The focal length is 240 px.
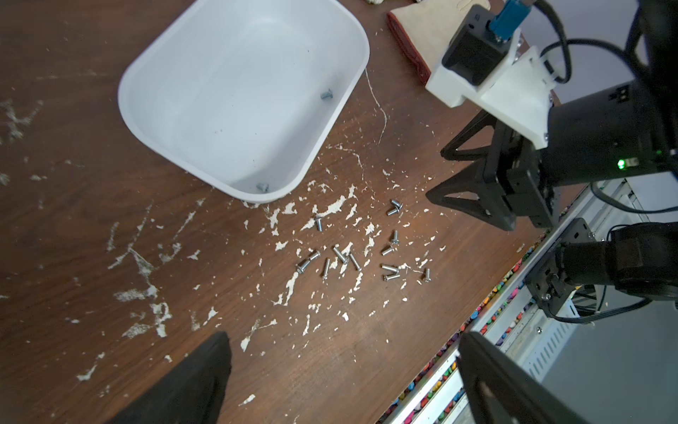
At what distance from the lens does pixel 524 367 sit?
1.113ft

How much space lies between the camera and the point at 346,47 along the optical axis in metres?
0.298

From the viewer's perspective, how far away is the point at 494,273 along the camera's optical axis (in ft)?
1.181

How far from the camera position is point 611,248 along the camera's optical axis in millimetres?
336

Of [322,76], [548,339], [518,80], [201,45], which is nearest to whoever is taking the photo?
[518,80]

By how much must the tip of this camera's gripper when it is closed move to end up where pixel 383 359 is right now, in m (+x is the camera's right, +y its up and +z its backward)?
(0.048, -0.115, -0.185)

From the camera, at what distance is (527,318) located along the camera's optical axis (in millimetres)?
363

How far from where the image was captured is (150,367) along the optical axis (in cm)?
21.2

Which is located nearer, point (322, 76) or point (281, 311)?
point (281, 311)

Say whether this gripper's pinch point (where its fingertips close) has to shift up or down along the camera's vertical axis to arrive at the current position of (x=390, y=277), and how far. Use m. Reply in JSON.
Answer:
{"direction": "down", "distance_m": 0.031}

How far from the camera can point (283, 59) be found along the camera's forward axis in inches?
12.13

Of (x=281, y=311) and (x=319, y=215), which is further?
(x=319, y=215)

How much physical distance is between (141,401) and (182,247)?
0.205 meters

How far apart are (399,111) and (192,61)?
264mm

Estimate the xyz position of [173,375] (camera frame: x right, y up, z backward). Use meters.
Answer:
(-0.050, -0.046, -0.070)

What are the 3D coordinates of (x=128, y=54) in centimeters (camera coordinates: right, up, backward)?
(-22.9, 15.5, -25.4)

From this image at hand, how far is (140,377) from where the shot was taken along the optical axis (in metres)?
0.208

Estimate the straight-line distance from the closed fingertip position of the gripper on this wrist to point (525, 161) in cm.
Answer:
16.8

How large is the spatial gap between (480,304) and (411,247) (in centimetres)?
13.3

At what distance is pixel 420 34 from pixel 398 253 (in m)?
0.323

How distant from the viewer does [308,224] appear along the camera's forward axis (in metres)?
0.281

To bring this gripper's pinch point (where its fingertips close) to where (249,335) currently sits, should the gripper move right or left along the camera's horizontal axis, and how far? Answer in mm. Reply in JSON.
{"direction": "left", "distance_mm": 94}

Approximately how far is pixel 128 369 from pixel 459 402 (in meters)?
0.361

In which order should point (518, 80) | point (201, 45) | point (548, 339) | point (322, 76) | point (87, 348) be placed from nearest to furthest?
point (518, 80)
point (87, 348)
point (201, 45)
point (322, 76)
point (548, 339)

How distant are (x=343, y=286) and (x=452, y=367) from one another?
17.9cm

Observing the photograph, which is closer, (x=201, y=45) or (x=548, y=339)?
(x=201, y=45)

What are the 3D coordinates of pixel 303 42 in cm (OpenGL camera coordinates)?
(-5.2, 21.0, -32.1)
